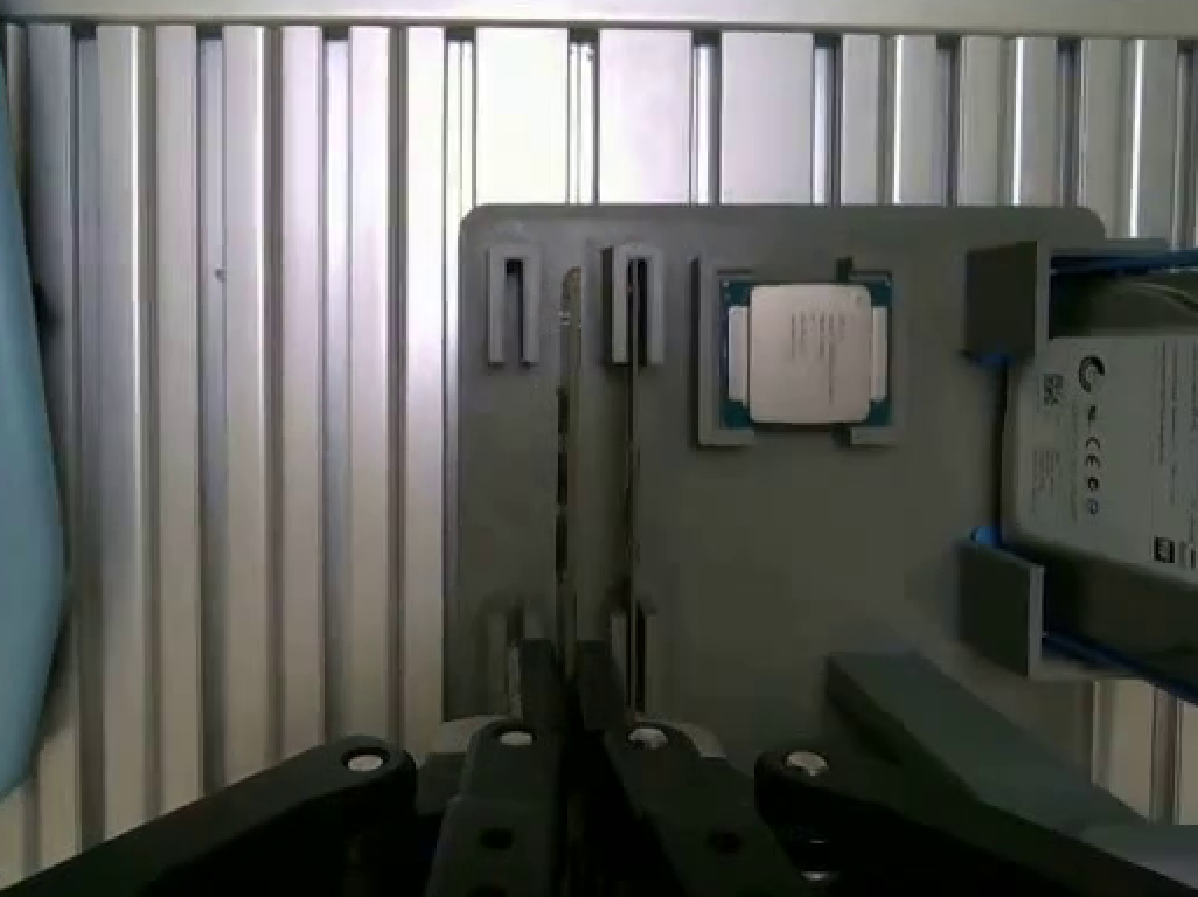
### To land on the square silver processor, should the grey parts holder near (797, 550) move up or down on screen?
Up.

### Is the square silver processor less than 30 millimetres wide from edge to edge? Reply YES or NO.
NO.

